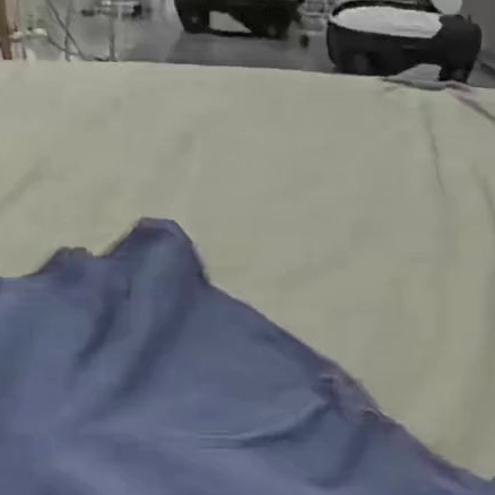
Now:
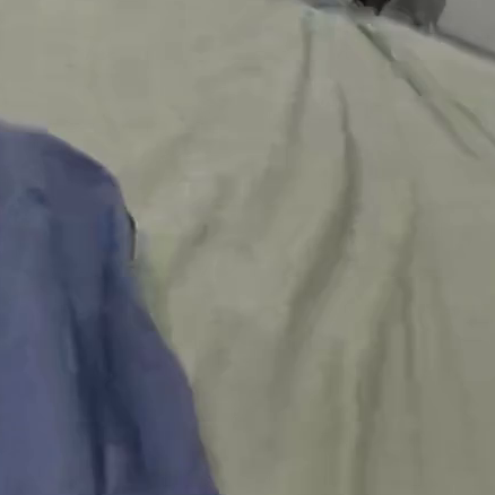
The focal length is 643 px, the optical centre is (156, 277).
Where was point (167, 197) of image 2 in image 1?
[368, 258]
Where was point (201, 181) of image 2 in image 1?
[388, 244]
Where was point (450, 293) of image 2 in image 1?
out of view
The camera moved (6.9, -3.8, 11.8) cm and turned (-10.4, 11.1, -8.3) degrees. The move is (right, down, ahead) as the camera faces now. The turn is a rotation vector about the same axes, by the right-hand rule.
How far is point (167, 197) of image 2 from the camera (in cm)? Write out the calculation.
In image 1: (368, 258)
Lens distortion: too large to triangulate
Depth ~ 36.8 cm
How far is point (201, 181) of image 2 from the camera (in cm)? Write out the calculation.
In image 1: (388, 244)
Lens distortion: too large to triangulate
Depth ~ 38.9 cm
